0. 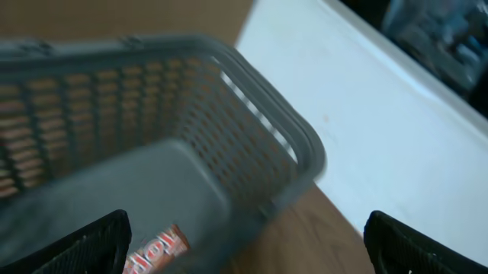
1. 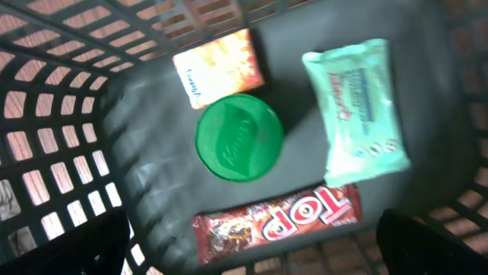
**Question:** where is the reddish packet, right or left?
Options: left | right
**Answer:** right

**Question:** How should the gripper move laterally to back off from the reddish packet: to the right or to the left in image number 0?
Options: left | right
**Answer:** right

